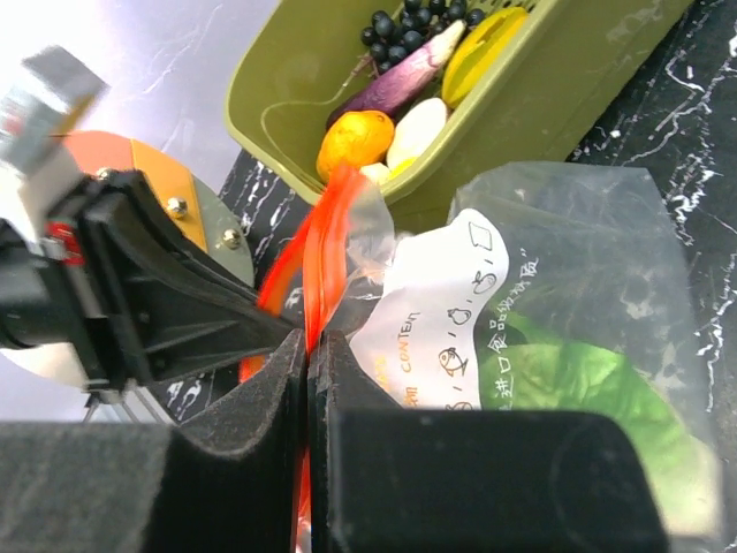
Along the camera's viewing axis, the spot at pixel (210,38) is 27.2 inches out.
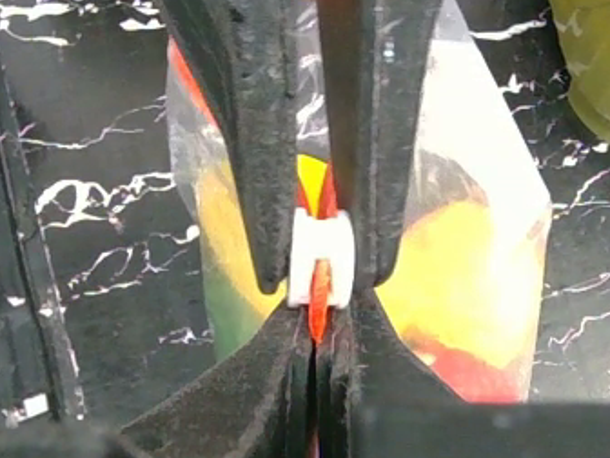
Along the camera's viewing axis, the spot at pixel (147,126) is 17.3 inches out.
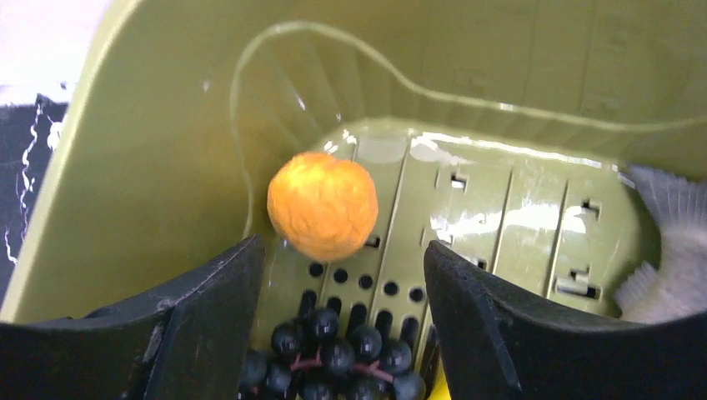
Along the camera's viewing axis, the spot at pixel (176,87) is 4.5 inches out.
